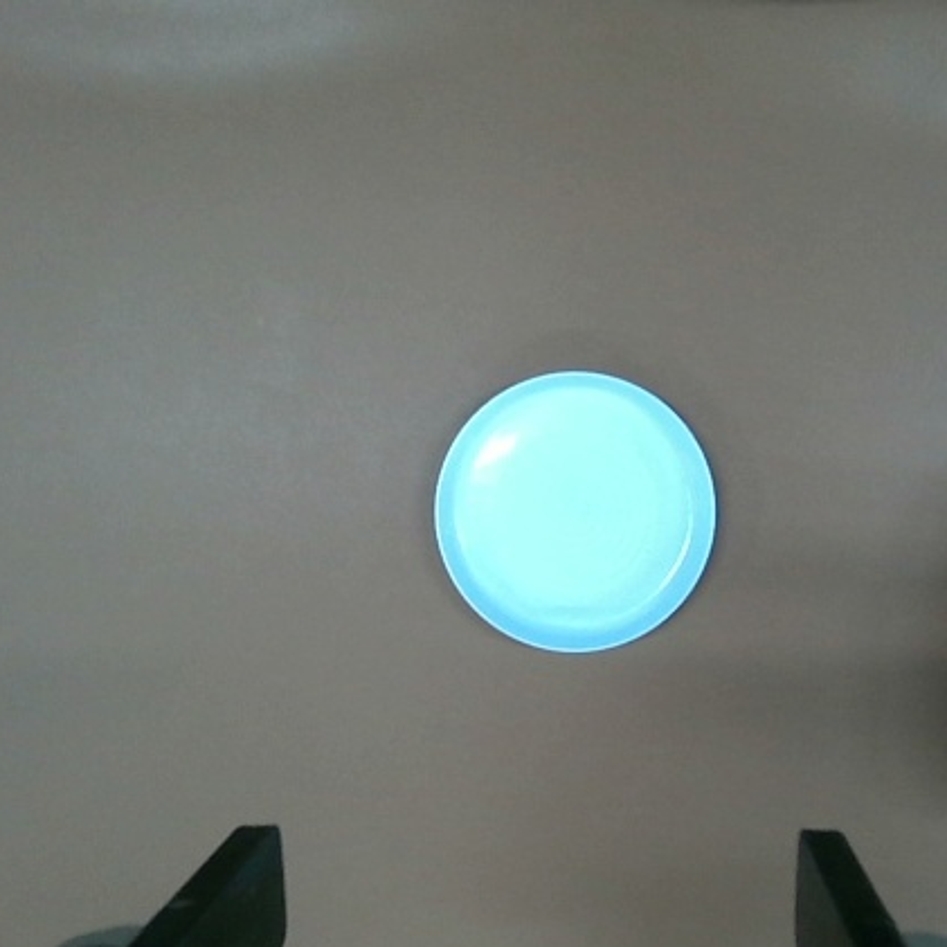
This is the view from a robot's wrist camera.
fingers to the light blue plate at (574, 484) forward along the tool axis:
17 inches
